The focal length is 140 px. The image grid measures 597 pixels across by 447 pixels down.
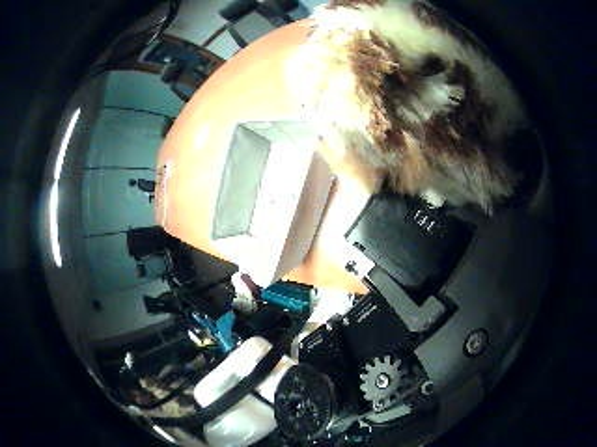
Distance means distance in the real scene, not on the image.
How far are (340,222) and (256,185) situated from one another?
0.925 ft

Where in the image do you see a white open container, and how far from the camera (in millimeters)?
(271, 187), 434 millimeters

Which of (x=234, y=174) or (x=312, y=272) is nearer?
(x=234, y=174)

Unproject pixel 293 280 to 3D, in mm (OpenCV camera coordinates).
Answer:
(-10, 197, 431)

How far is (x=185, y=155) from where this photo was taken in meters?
0.795

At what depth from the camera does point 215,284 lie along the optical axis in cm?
113.8

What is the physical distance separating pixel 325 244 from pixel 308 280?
127 millimetres

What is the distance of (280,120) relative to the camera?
0.230 m

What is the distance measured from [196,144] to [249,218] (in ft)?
2.328

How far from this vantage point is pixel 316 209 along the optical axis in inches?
12.29

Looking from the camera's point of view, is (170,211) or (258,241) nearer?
(258,241)

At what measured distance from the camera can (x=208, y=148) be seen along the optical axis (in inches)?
24.65

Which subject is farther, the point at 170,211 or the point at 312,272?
the point at 170,211

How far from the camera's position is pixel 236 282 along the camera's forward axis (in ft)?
4.033

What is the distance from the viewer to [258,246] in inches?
16.28

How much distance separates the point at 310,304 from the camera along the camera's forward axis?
0.445 m

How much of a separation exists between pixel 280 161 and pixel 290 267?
309 mm

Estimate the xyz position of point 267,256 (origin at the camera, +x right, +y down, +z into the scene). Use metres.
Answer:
(-0.081, 0.103, 0.381)
